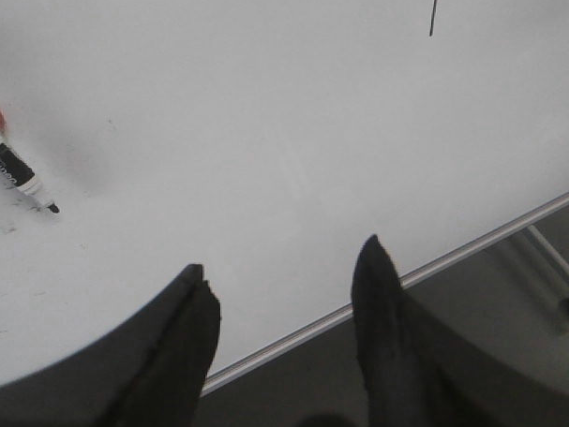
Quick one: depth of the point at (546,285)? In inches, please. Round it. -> approximately 49 inches
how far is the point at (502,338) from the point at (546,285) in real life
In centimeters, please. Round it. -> approximately 21 centimeters
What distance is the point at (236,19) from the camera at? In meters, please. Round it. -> approximately 0.33 meters
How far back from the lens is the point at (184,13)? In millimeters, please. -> approximately 314 millimeters
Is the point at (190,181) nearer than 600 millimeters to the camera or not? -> yes
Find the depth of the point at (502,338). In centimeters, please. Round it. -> approximately 119 centimeters
